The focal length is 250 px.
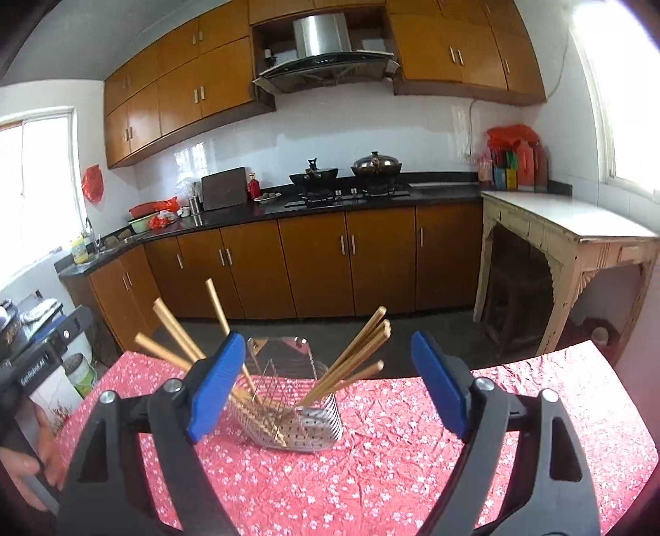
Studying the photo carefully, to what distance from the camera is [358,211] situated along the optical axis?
4.191 ft

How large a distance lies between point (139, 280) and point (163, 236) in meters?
0.389

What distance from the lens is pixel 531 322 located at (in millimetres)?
1007

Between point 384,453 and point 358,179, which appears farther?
point 358,179

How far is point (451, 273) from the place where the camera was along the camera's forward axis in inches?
53.63

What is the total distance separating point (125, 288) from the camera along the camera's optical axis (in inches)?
51.68

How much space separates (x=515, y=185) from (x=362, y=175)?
3.571 feet

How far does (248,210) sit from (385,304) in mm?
1027

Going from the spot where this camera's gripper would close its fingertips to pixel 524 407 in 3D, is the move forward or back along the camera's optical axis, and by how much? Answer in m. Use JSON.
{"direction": "back", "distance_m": 0.072}

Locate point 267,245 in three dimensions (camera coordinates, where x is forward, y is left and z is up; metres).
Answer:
(1.408, 0.345, 0.137)

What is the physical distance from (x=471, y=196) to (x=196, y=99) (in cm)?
181.5

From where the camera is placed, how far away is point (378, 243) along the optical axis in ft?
4.386

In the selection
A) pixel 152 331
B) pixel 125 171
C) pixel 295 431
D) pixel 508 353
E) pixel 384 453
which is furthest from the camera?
pixel 125 171

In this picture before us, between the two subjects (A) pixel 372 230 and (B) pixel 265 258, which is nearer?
(A) pixel 372 230

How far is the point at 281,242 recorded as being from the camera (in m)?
1.392

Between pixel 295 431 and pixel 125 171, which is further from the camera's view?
pixel 125 171

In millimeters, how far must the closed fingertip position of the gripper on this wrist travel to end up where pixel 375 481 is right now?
271

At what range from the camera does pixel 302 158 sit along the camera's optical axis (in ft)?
5.592

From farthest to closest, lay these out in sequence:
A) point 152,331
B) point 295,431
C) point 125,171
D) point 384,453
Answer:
point 125,171 > point 152,331 > point 295,431 > point 384,453

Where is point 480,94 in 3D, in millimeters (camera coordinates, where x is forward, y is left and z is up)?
(1203, -1045, 1206)

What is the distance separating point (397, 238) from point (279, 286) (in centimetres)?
74.1

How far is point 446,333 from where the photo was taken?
4.328 ft

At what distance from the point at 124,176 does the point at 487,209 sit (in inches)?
114.65

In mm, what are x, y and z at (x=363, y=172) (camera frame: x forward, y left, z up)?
(1393, -199, 565)

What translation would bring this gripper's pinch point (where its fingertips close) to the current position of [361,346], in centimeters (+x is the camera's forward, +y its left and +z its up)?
(10.4, -3.0, -3.7)

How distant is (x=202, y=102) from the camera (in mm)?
1250

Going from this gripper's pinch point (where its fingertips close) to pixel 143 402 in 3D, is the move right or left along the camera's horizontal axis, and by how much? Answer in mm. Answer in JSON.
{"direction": "left", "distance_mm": 67}
